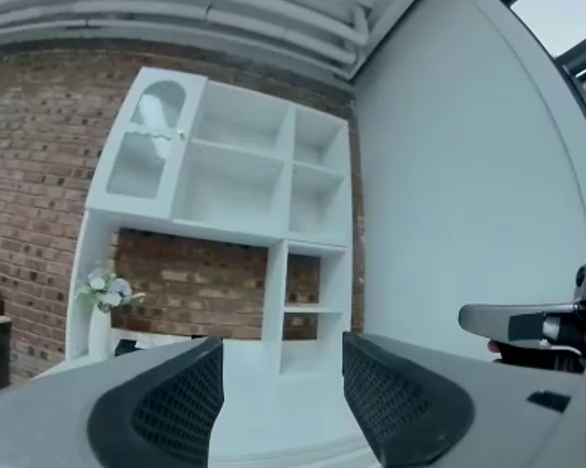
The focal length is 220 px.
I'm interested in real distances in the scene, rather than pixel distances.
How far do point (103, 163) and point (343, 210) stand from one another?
36.67 inches

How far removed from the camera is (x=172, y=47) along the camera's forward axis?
1.09 m

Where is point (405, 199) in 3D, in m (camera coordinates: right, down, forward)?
(0.563, -0.168, 1.062)

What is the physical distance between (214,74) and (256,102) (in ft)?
1.77

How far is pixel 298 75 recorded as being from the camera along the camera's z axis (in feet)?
4.57

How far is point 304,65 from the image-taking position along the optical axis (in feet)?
4.50

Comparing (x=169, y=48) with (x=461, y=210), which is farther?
(x=169, y=48)

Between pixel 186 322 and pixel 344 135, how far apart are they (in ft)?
3.71

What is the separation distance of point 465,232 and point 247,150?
2.956 ft

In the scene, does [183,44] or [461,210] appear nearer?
[461,210]

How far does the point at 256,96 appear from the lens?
2.951ft

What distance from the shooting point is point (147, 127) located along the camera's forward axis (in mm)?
671

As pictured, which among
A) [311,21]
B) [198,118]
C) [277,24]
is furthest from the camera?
[277,24]

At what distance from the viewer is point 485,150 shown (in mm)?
689

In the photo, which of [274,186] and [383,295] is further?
[383,295]

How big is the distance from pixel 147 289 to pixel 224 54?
1.50 m

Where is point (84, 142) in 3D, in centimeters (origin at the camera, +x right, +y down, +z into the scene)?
(-103.2, -45.0, 81.5)

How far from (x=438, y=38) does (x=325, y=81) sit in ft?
2.77

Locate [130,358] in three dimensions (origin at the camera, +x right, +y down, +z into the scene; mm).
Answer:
(-57, 45, 64)

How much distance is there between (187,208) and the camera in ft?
3.01

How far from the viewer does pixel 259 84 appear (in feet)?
4.11

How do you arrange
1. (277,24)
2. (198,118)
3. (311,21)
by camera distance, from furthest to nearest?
(277,24) → (311,21) → (198,118)

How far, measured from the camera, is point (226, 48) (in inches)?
47.87
